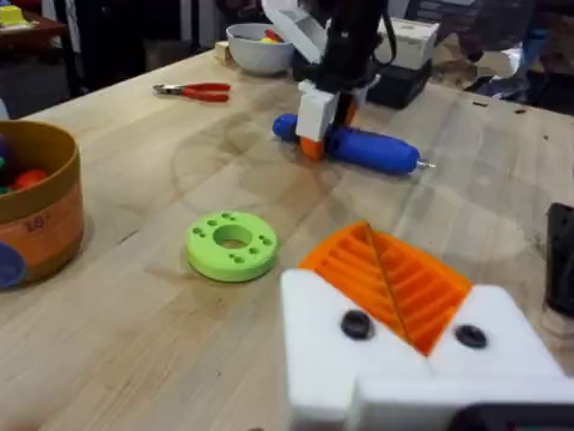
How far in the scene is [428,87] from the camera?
91.3 centimetres

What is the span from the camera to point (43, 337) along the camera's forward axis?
0.327 meters

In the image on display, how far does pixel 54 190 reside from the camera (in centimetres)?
33.7

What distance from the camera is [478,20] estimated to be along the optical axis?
3.856 feet

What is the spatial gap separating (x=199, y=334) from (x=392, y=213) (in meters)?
0.278

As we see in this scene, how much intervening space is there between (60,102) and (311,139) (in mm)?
2860

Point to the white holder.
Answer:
[408, 348]

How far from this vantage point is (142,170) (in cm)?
53.8

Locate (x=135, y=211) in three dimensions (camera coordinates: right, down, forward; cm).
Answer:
(-16.7, -0.5, 47.0)

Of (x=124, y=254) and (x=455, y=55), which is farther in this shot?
(x=455, y=55)

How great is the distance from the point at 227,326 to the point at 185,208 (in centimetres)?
17.2

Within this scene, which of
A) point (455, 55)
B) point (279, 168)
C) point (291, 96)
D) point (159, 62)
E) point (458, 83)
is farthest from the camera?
point (159, 62)

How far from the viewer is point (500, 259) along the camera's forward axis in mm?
472

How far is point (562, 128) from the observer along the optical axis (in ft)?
2.627

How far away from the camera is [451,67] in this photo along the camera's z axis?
1072 mm

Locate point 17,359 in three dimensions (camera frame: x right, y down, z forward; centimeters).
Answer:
(-19.9, 10.6, 30.9)

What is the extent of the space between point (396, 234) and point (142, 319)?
280 millimetres

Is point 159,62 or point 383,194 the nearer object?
point 383,194
